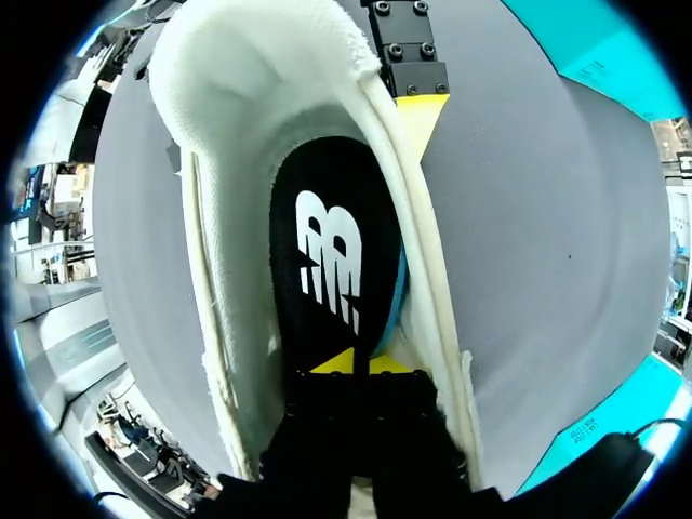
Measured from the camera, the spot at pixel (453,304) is 5 inches away.
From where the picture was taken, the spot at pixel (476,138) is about 4 inches away.
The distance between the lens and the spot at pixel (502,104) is 4 inches.
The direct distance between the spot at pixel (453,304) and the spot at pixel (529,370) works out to 4 inches.
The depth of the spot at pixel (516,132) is 4 inches.
